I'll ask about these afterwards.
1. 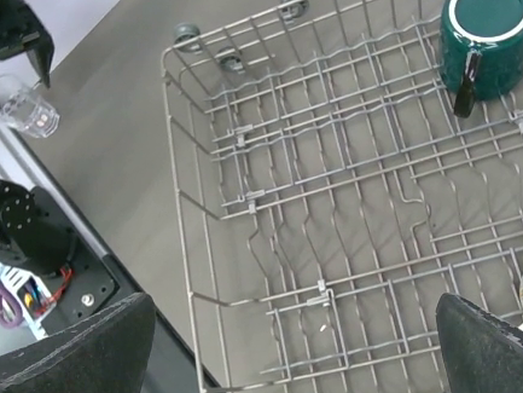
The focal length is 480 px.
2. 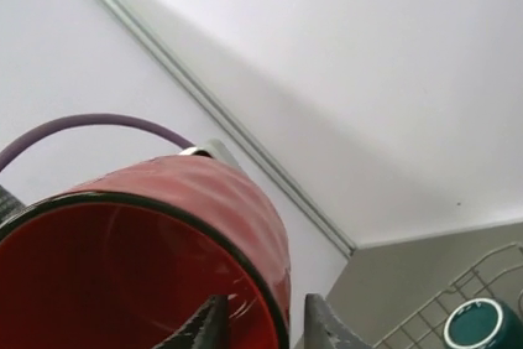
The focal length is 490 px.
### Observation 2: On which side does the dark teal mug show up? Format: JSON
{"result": "right"}

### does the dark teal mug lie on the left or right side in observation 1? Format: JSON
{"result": "right"}

